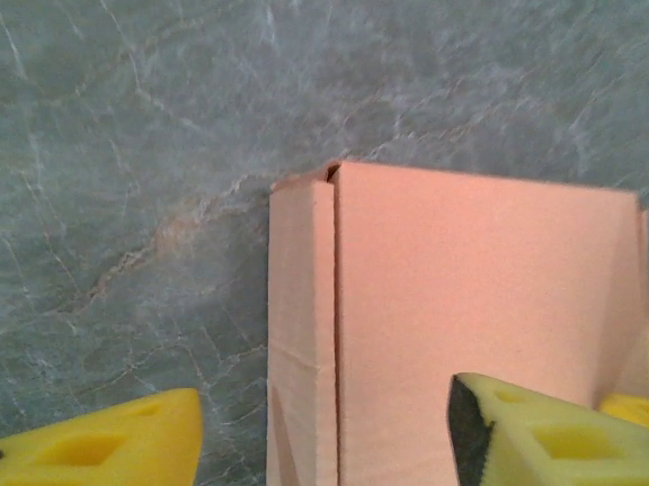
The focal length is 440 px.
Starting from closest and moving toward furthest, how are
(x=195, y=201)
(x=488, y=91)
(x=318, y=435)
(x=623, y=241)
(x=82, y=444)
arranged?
(x=82, y=444) < (x=318, y=435) < (x=195, y=201) < (x=623, y=241) < (x=488, y=91)

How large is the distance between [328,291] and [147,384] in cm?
6.5

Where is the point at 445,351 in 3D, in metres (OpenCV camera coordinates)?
(0.036, 0.033, 0.134)

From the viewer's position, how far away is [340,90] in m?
0.167

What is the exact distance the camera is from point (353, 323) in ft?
0.387

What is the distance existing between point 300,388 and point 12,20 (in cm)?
12.9

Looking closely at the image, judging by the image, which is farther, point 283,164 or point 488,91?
point 488,91

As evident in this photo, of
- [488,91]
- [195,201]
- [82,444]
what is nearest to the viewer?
[82,444]

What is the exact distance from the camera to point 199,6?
0.142 metres

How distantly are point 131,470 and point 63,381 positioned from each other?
3.01 inches

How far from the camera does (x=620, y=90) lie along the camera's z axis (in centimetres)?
25.2

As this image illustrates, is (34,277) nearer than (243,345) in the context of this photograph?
Yes

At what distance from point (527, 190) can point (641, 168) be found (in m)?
0.158

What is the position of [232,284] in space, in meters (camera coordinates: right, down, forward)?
(-0.030, 0.013, 0.146)

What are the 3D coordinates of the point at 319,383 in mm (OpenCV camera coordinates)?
(-1, 36, 114)

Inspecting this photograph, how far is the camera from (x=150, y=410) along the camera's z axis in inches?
3.12

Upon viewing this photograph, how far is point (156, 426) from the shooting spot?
74mm

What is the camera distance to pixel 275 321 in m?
0.144

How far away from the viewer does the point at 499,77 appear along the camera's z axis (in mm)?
207

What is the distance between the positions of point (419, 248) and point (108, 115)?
100mm

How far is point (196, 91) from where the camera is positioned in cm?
14.2

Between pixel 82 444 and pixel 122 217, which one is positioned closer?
pixel 82 444

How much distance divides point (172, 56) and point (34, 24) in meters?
0.038
